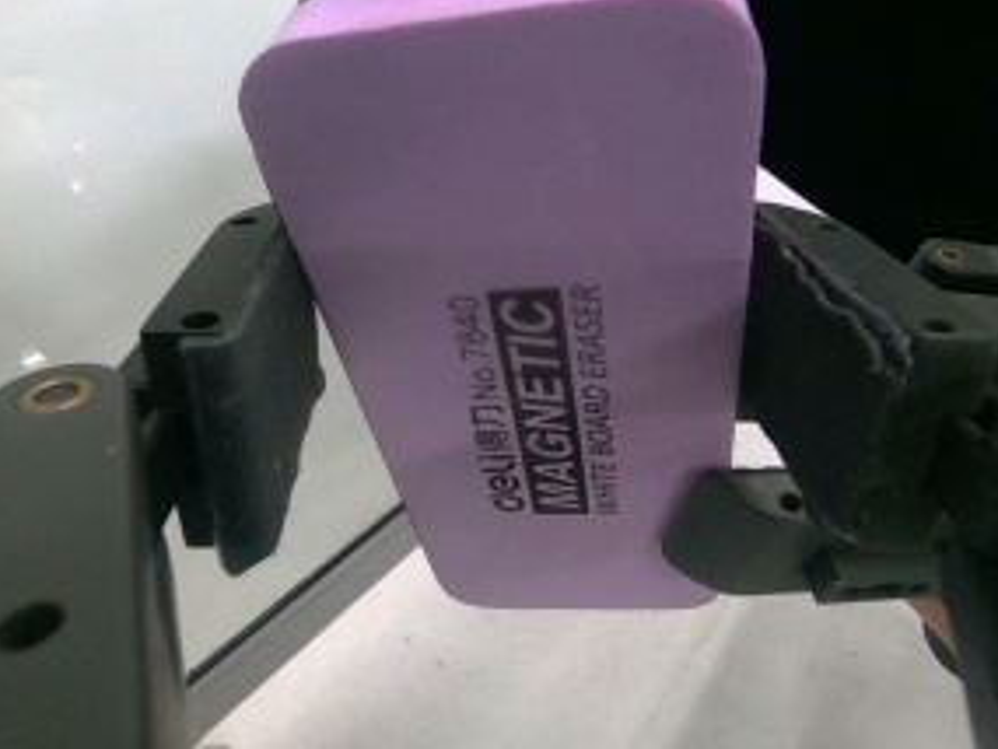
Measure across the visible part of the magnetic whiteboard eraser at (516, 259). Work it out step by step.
True size: about 5.3 cm
Endpoints: (302, 259), (747, 259)
Size in pixels = 747 - 302 = 445 px
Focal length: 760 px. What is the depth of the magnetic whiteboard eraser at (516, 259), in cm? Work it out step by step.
Depth = focal length * true size / size in pixels = 760 * 5.3 / 445 = 9.1 cm
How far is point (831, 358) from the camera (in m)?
0.083
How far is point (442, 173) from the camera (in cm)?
8.5
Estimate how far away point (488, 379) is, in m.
0.101
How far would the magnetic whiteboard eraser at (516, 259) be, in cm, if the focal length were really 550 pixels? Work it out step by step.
Depth = focal length * true size / size in pixels = 550 * 5.3 / 445 = 6.6 cm
